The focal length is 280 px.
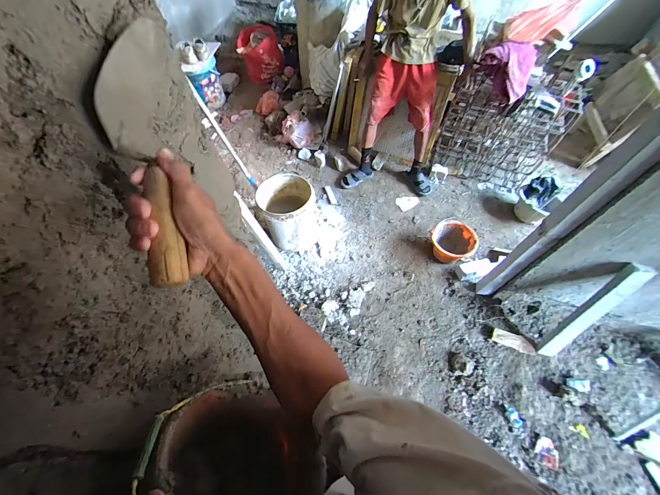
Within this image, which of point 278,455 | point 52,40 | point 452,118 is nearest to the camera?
point 52,40

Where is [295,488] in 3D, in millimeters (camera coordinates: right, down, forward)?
(-71, 502, 589)

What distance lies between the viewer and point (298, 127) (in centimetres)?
212.1

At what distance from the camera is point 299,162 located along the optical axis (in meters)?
2.172

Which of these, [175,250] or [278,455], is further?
[278,455]

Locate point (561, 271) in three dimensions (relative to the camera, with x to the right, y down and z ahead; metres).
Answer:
(1.012, 0.104, 1.236)

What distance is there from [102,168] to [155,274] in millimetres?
162

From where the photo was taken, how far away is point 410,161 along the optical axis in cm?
209.1

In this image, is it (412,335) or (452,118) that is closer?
(412,335)

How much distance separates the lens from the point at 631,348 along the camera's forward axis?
1.446m

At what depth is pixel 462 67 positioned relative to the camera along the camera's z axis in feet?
5.704

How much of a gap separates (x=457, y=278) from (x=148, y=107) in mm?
1698

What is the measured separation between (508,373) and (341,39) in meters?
2.277

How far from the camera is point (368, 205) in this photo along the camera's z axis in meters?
1.968

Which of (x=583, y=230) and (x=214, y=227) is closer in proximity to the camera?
(x=214, y=227)

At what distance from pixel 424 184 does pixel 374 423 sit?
1956 millimetres

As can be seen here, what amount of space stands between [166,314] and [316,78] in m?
2.186

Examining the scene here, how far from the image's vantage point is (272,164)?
2164 mm

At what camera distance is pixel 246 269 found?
0.309 metres

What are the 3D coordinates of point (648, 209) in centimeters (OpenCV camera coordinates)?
(101.5, -12.0, 89.9)

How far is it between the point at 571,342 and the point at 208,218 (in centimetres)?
194.1

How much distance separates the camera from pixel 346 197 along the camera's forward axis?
199.8 centimetres

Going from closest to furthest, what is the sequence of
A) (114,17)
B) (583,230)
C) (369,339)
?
(114,17), (583,230), (369,339)
